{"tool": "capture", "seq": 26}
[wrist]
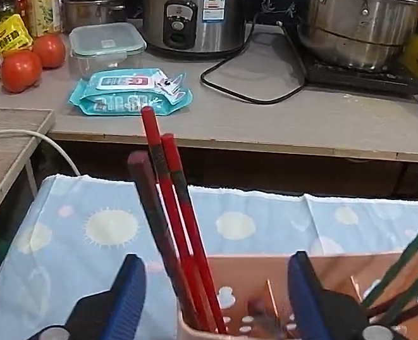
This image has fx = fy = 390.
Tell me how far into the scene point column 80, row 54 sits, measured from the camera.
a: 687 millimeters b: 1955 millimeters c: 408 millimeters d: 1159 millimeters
a
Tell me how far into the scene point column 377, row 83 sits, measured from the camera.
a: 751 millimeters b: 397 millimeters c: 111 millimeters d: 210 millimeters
a
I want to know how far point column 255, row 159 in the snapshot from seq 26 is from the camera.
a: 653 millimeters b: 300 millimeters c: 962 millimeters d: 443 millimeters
a
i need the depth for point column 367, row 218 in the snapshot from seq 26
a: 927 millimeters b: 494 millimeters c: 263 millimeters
b
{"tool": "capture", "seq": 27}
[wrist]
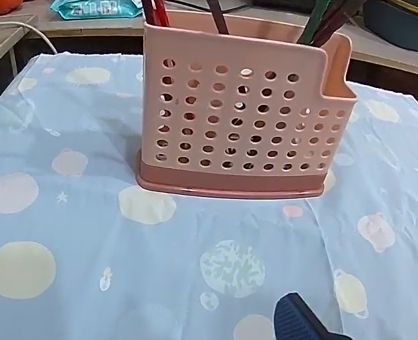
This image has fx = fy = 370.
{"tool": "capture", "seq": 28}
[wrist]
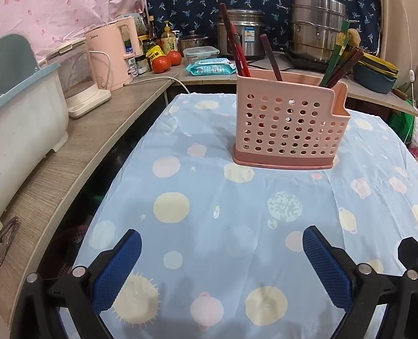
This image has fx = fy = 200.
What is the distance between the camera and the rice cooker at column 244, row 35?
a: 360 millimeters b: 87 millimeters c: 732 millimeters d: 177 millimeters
c
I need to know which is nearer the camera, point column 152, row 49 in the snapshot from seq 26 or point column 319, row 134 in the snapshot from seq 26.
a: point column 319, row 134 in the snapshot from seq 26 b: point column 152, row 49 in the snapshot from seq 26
a
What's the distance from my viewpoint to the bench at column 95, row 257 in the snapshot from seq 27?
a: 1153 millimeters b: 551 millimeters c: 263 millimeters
c
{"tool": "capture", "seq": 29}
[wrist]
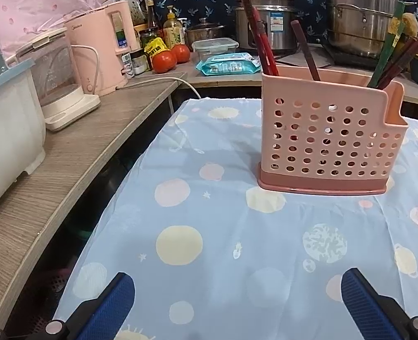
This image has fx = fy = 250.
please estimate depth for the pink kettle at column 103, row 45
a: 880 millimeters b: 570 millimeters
b
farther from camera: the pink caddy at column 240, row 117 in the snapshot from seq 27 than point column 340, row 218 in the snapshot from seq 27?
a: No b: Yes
a
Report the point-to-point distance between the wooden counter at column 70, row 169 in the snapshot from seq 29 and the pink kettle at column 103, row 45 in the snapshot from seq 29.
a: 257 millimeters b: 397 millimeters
b
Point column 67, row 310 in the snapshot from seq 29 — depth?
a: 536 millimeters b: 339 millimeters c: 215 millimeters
c
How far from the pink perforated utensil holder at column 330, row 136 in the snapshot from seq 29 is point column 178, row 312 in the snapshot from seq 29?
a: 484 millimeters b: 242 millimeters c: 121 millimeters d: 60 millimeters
b
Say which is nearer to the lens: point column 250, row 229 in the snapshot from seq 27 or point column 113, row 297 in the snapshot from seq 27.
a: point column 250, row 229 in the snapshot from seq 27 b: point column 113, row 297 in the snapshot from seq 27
b
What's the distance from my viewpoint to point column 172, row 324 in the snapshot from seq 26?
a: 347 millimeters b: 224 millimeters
a
